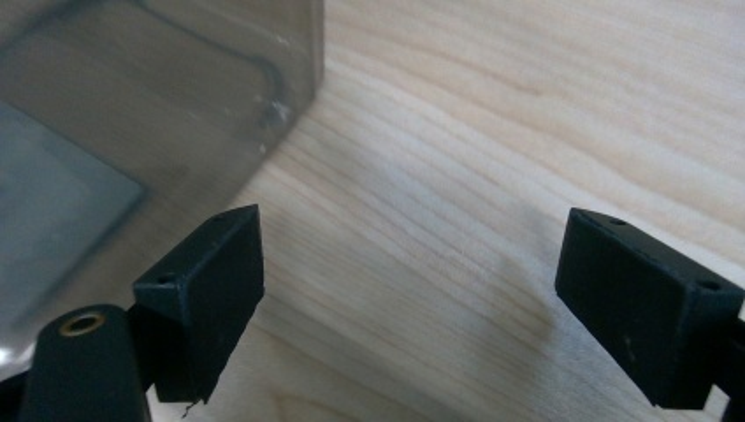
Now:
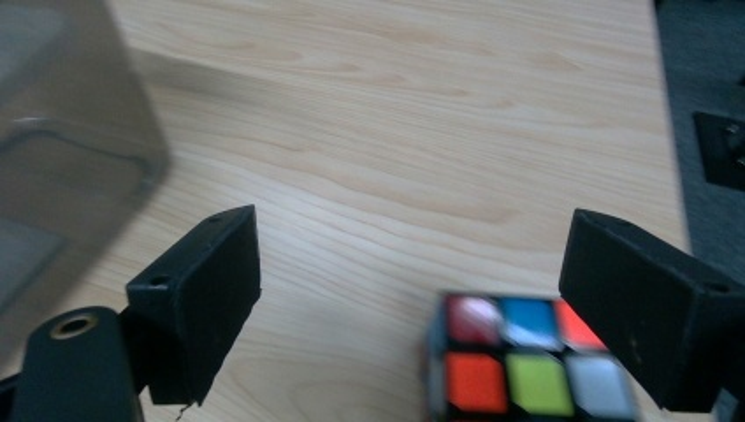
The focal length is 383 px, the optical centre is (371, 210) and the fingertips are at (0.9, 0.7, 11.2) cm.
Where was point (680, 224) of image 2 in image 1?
out of view
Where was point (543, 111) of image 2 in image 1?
out of view
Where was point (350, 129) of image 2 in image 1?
[617, 66]
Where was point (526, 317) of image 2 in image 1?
out of view
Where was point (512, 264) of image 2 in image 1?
out of view
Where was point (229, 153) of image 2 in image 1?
[411, 77]
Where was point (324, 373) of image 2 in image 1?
out of view
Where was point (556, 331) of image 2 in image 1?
out of view
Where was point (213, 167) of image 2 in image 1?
[384, 97]
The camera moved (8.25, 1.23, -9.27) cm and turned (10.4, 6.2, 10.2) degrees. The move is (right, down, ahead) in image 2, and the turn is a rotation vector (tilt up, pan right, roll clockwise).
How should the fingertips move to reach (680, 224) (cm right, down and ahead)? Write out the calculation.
In image 1: out of view, so can't triangulate
Depth ≈ 21.4 cm
Right of the camera ≈ 17.5 cm
Down from the camera ≈ 0.8 cm
Offset = (right, down, depth) - fingertips = (17.5, 0.8, 21.4) - (0.9, 0.7, 11.2) = (16.6, 0.1, 10.2) cm
Between the fingers? no
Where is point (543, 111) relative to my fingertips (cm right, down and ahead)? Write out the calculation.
In image 1: out of view, so can't triangulate
Depth ≈ 26.9 cm
Right of the camera = (x - centre x) · depth / focal length = (543 - 371) · 26.9 / 383 = 12.1 cm
Down from the camera = (y - centre y) · depth / focal length = (111 - 210) · 26.9 / 383 = -7.0 cm
Offset = (right, down, depth) - fingertips = (12.1, -7.0, 26.9) - (0.9, 0.7, 11.2) = (11.2, -7.7, 15.7) cm
Between the fingers? no
